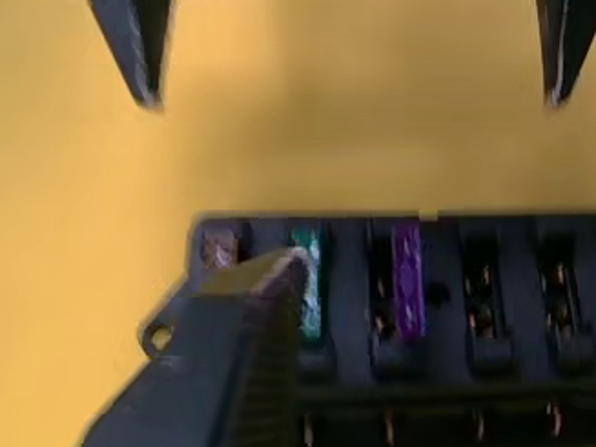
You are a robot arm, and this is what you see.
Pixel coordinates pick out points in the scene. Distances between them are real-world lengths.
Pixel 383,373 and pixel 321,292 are 1.8 cm apart.
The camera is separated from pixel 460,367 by 11.9 cm.
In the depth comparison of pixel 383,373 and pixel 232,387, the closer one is pixel 232,387.
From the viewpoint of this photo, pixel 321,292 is 12.8 cm away.
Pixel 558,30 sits 12.2 cm from the camera.
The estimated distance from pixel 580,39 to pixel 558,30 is 0.4 cm.
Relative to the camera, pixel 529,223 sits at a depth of 12.7 cm.
